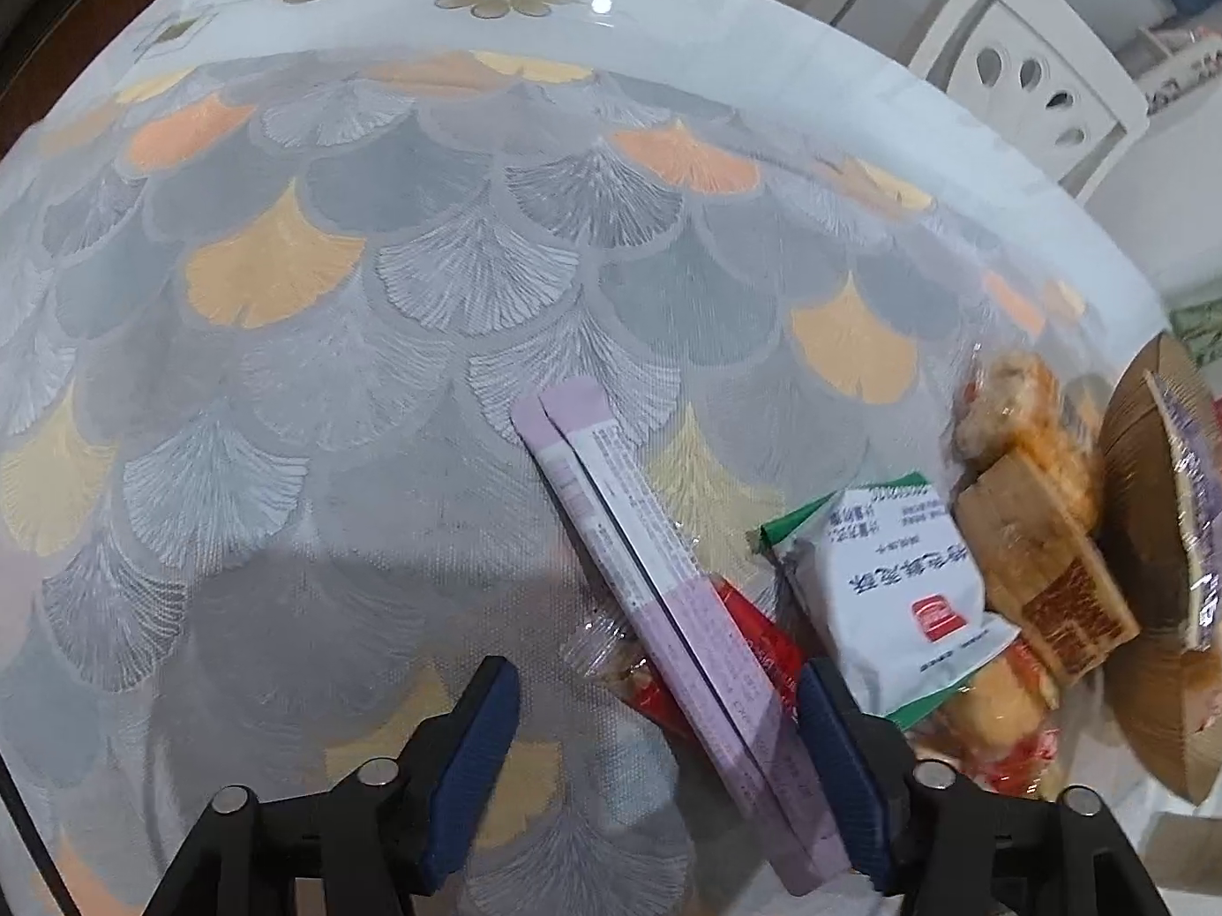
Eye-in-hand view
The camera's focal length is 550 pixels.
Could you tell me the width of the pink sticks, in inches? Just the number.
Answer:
0.8
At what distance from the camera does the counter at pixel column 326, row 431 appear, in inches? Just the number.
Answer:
4.4
